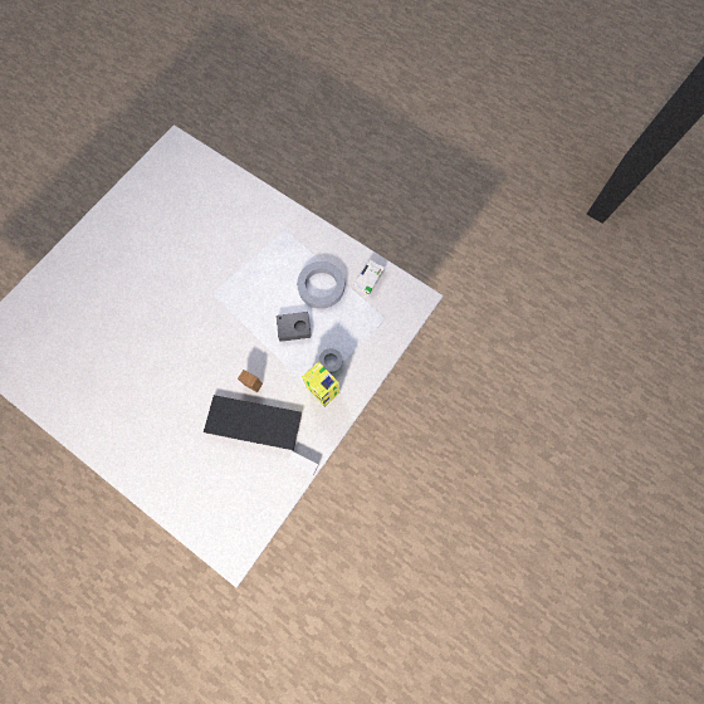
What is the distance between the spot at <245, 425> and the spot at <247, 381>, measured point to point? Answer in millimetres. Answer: 101 millimetres
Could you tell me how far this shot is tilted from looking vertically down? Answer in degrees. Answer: 16°
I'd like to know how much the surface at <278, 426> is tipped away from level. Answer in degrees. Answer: 0°
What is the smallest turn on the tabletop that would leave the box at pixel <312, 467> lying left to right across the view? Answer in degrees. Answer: 26°
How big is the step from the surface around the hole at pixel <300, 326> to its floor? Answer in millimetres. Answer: 14 millimetres
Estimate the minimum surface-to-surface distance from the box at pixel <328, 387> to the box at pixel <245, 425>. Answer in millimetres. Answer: 47 millimetres
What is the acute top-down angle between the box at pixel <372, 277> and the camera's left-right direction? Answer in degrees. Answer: 60°
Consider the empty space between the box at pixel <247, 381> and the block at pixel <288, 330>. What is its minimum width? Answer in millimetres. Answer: 106 millimetres
